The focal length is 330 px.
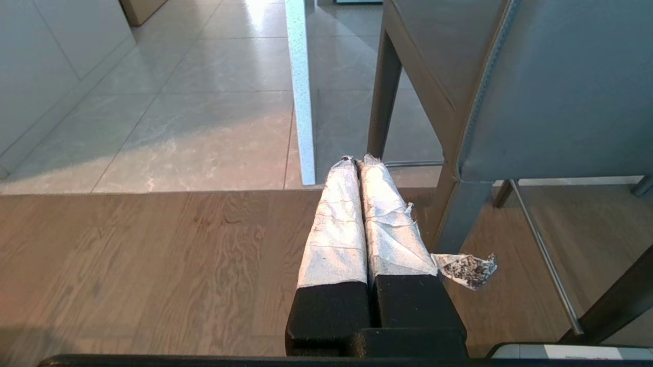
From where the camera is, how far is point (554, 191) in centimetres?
103.4

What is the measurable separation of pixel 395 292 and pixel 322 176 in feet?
3.355

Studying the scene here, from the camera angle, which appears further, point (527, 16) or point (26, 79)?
point (26, 79)

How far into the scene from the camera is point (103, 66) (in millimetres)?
1600

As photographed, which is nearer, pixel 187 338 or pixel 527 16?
pixel 527 16

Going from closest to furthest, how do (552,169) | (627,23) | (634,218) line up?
(627,23) → (552,169) → (634,218)

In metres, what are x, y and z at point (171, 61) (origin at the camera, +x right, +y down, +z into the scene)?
(-0.809, -0.662, 1.724)

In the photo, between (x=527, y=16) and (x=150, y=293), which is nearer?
(x=527, y=16)

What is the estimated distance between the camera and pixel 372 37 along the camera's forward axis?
1.879 meters

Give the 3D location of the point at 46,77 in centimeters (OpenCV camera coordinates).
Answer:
(-109.6, -43.6, 128.8)

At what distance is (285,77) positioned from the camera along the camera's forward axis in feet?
5.174

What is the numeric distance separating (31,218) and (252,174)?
0.673m

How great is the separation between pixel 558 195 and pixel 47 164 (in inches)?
67.95

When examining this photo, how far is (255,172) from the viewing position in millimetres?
1116

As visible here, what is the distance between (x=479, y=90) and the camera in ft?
0.820

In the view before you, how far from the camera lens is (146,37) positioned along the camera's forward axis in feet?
6.424

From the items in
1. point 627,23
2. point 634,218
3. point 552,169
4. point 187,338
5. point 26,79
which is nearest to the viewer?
point 627,23

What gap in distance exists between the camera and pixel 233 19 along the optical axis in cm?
213.0

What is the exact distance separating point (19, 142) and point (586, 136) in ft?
5.246

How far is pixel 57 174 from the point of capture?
1128 millimetres

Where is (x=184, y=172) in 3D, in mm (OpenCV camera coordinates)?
(-478, -53, 1120)

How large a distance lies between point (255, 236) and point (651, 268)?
31.94 inches

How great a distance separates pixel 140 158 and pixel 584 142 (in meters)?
1.261
